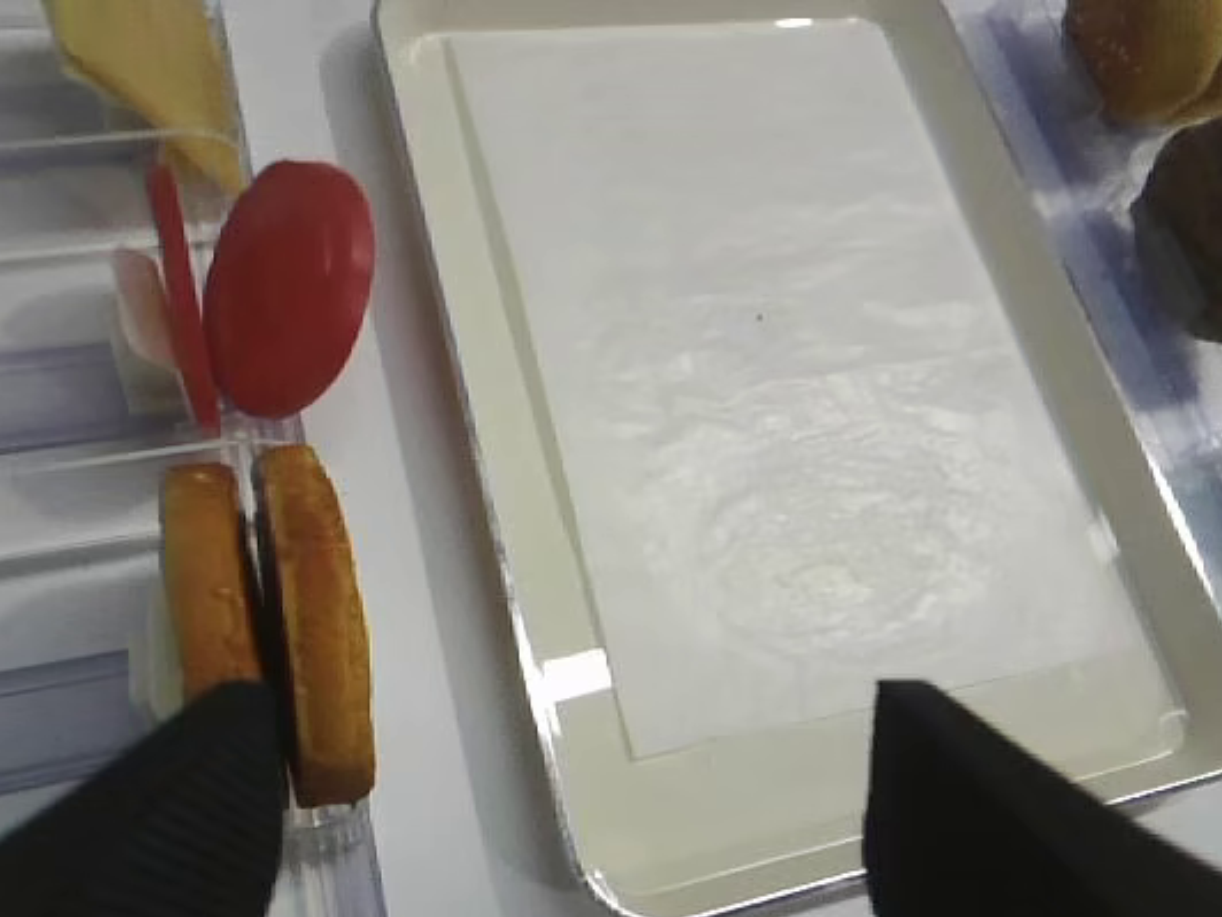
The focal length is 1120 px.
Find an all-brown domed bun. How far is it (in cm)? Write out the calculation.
Location: (1149, 51)
Opposite edges: (1083, 60), (1220, 60)
Apparent size = 1220 - 1083 = 137 px
Actual size ≈ 5.6 cm
Distance from the camera = focal length × actual size / apparent size = 1120 × 5.6 / 137 = 45.8 cm
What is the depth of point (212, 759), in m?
0.10
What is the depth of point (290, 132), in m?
0.43
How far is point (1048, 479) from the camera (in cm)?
43.9
